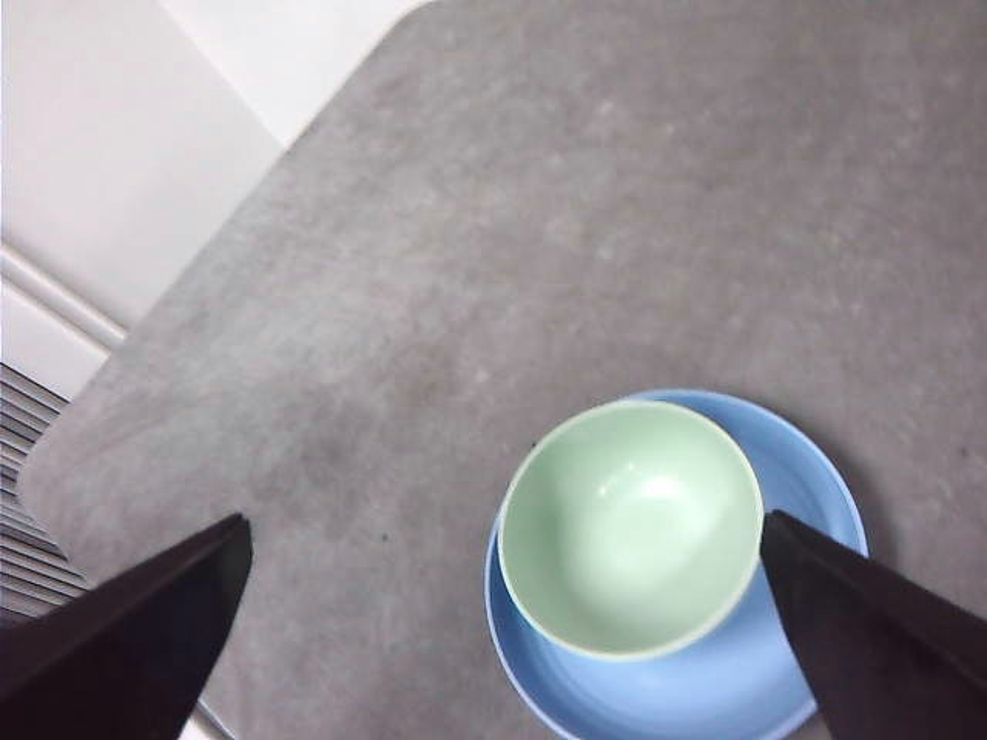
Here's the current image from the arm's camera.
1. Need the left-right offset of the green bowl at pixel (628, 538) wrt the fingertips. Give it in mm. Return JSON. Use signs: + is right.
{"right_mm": 70}
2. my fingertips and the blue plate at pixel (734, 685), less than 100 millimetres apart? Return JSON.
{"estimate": false}
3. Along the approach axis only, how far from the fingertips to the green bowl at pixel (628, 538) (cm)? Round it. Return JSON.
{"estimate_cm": 23}
